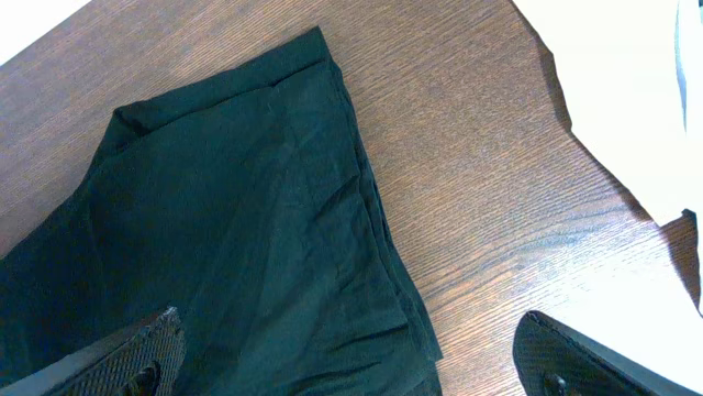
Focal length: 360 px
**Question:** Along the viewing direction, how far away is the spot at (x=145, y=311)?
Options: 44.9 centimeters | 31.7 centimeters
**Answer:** 31.7 centimeters

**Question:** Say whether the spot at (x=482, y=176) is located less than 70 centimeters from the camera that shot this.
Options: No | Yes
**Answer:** Yes

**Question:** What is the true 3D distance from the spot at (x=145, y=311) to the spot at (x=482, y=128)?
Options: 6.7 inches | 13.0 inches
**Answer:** 13.0 inches

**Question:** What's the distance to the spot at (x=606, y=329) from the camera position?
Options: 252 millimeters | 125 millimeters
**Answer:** 252 millimeters

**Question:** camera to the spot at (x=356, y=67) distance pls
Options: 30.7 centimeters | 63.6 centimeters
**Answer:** 30.7 centimeters

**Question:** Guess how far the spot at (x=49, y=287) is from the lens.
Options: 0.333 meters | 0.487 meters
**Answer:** 0.333 meters

